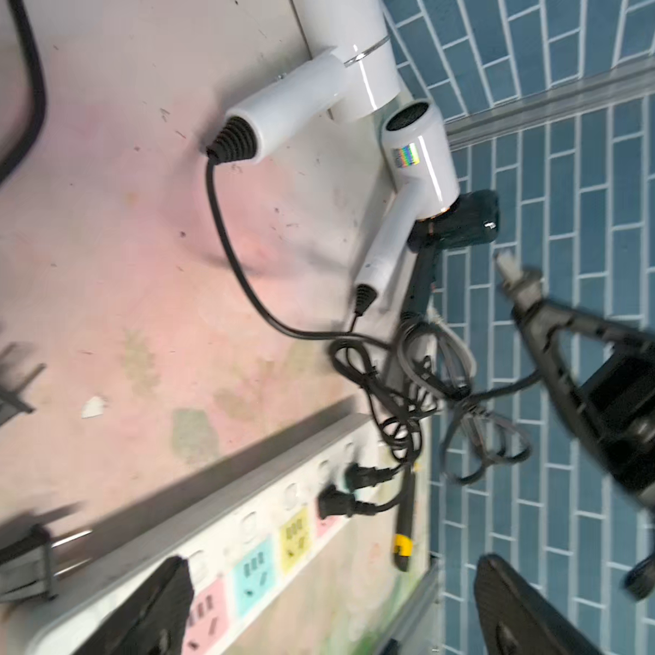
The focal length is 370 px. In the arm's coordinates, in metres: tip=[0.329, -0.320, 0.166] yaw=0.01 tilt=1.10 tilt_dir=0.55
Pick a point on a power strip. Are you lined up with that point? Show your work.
Power strip: pixel (251, 533)
Where the gripper would land if lowered straight down: (61, 470)
Error right in the image ≈ 0.092 m
Error up in the image ≈ -0.057 m
Image right, in the arm's axes = (cos(yaw), sin(yaw)) = (cos(0.01), sin(0.01)) = (1.000, 0.010)
Image up, in the arm's axes = (-sin(yaw), cos(yaw)) = (-0.010, 1.000)
Move = error right × image right + error up × image up = 0.092 × (1.000, 0.010) + (-0.057) × (-0.010, 1.000) = (0.093, -0.056) m
Goal = tip + move = (0.329, -0.320) + (0.093, -0.056) = (0.422, -0.376) m
Length of the move = √(0.093² + (-0.056)²) = 0.109 m
Lined up (within 0.02 m)? 0.109 ≥ 0.02, so no
